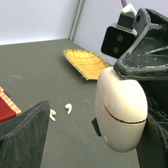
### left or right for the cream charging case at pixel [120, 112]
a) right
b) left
a

